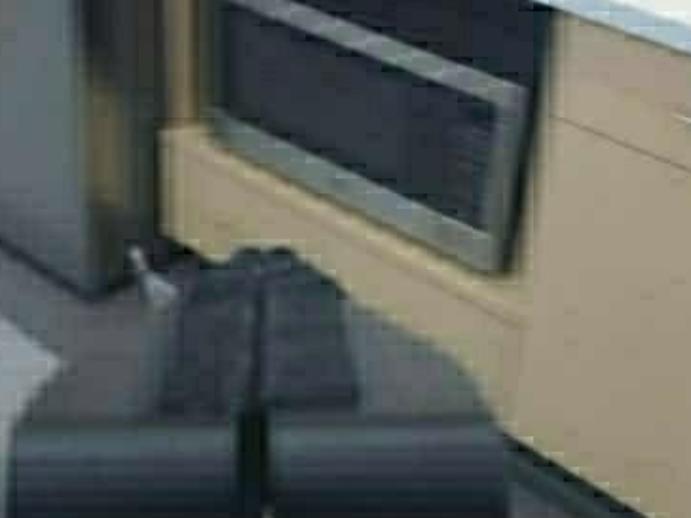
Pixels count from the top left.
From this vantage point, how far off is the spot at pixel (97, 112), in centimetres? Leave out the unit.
174.4
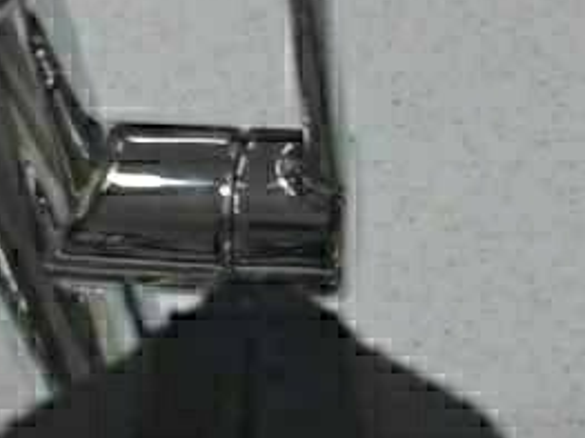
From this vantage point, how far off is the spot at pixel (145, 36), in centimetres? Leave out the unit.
31.5
